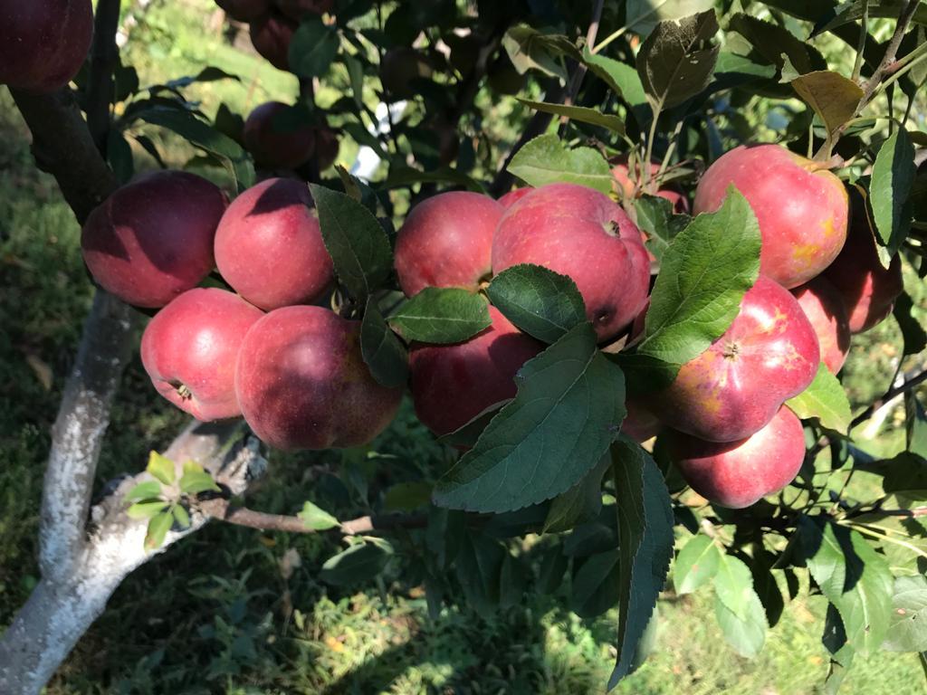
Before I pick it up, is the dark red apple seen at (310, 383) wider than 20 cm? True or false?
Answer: False
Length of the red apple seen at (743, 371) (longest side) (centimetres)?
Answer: around 7.5 cm
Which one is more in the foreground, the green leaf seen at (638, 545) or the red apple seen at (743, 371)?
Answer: It looks like the green leaf is nearer.
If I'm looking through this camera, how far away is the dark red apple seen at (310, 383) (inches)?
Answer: It's roughly 19.4 in from the lens.
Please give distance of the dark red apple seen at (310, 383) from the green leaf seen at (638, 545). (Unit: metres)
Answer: Roughly 0.177 m in a straight line.
